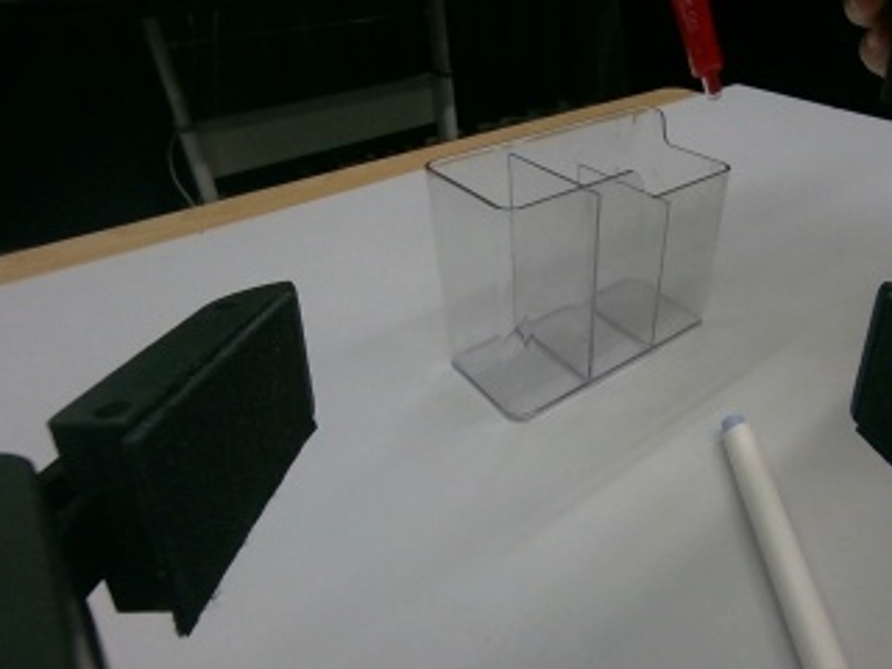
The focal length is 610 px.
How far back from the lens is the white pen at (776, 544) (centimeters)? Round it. Approximately 21 cm
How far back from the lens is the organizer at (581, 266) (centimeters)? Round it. Approximately 25 cm
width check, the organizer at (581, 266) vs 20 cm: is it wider No
